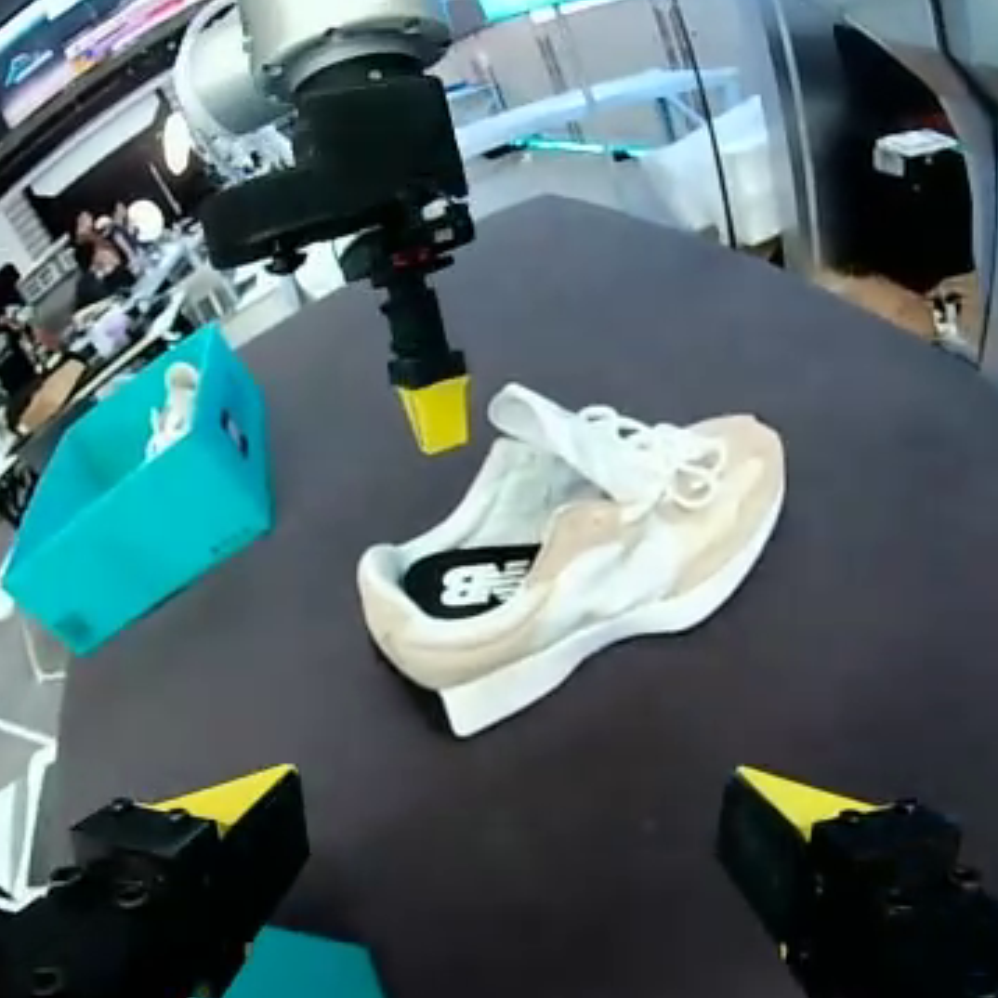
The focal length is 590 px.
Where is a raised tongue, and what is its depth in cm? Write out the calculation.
Pixel: (528, 416)
Endpoints: (494, 396), (647, 487)
Size in the image = √((647 − 494)² + (487 − 396)²) = 178 px
Actual size ≈ 9.3 cm
Depth = focal length × actual size ÷ size in the image = 590 × 9.3 ÷ 178 = 30.8 cm
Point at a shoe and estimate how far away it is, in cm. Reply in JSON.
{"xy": [578, 556], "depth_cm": 29.7}
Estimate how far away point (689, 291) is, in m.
0.611
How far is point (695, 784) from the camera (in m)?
0.290
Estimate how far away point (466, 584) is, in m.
0.332
